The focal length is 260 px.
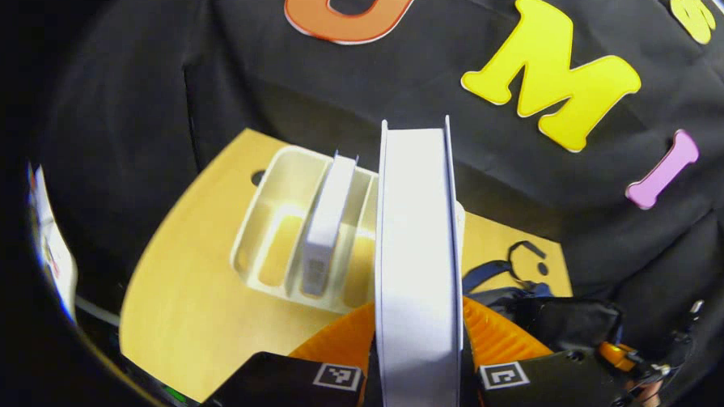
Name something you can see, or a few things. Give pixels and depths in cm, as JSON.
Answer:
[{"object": "white-edged book", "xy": [418, 270], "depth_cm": 11.3}]

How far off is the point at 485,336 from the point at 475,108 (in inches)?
19.50

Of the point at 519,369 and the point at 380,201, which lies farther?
the point at 380,201

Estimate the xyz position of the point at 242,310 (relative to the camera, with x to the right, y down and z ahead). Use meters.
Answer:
(-0.222, 0.209, 0.383)

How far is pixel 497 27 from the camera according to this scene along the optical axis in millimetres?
306

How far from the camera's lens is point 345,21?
1.239 ft

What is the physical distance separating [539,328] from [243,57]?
0.937 metres

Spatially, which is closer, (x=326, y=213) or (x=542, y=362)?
(x=542, y=362)

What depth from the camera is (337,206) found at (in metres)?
0.294

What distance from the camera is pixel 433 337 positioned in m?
0.097

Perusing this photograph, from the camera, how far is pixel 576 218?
564 mm

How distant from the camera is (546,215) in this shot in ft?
1.971

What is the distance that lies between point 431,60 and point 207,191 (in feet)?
1.835

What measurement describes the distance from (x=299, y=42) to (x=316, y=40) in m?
0.040

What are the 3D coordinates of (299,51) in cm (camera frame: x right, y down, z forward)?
(-15.4, -35.6, 44.7)

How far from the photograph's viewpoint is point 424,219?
0.403ft

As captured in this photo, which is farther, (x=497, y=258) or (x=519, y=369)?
(x=497, y=258)

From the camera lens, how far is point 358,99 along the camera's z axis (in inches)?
20.02
